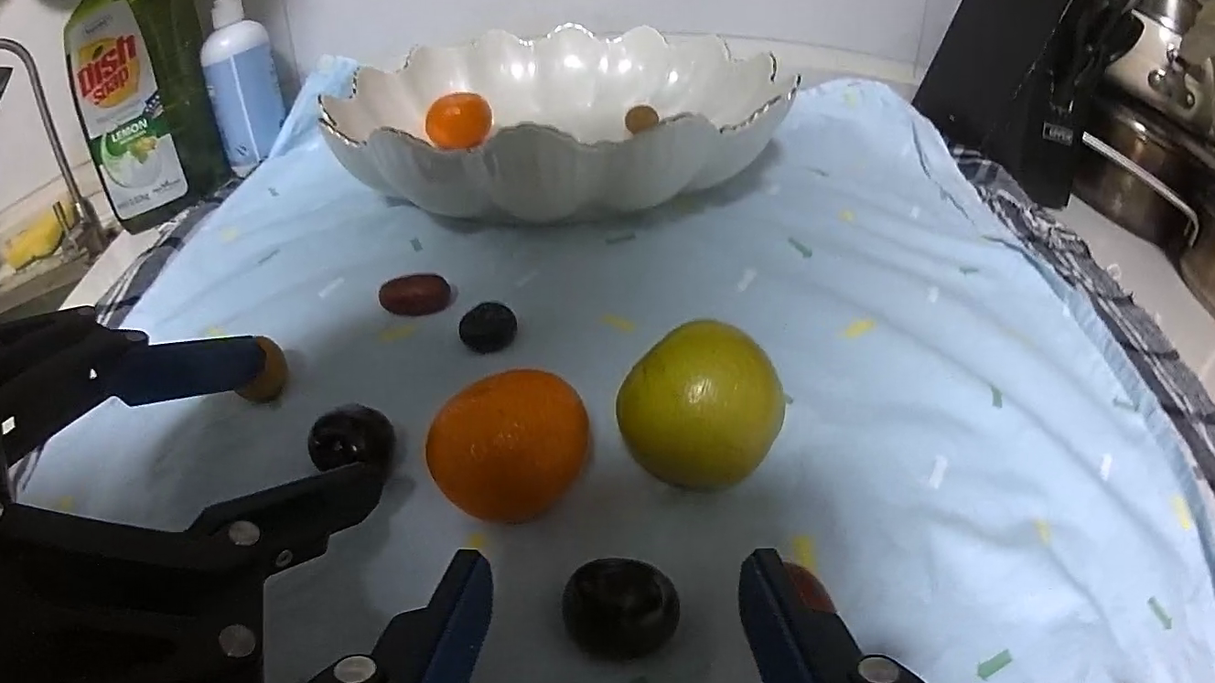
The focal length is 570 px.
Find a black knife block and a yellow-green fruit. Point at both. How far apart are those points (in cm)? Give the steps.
Black knife block: at (1011, 78), depth ≈ 30.4 cm
Yellow-green fruit: at (701, 408), depth ≈ 14.6 cm
Gap in the image plane ≈ 38.8 cm
Depth gap = 30.4 - 14.6 = 15.8 cm
Distance = sqrt(gap in the image plane^2 + depth gap^2) = sqrt(38.8^2 + 15.8^2) = 41.9 cm
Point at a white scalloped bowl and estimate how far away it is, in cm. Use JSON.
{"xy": [559, 156], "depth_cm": 20.9}
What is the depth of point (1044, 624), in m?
0.13
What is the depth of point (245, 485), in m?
0.17
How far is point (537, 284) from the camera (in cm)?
24.0
